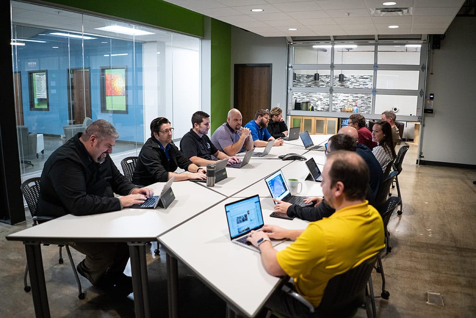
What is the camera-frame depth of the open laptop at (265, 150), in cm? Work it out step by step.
Opposite edges: (252, 156), (274, 140)
Real size parallel to the image plane ≈ 34.9 cm
Apparent size = √((274 − 252)² + (156 − 140)²) = 27 px
Focal length ≈ 390 px
Distance = focal length × real size ÷ apparent size = 390 × 34.9 ÷ 27 = 504.1 cm
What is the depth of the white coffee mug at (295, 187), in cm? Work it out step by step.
Opposite edges: (295, 178), (295, 194)
Real size parallel to the image plane ≈ 13.4 cm
Apparent size = 194 − 178 = 16 px
Distance = focal length × real size ÷ apparent size = 390 × 13.4 ÷ 16 = 326.6 cm
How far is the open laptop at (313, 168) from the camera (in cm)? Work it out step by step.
Opposite edges: (308, 159), (320, 182)
Real size parallel to the image plane ≈ 25.0 cm
Apparent size = √((320 − 308)² + (182 − 159)²) = 26 px
Distance = focal length × real size ÷ apparent size = 390 × 25.0 ÷ 26 = 375.0 cm
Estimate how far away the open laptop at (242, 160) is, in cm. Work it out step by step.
Opposite edges: (232, 167), (253, 148)
Real size parallel to the image plane ≈ 31.7 cm
Apparent size = √((253 − 232)² + (167 − 148)²) = 28 px
Distance = focal length × real size ÷ apparent size = 390 × 31.7 ÷ 28 = 441.5 cm
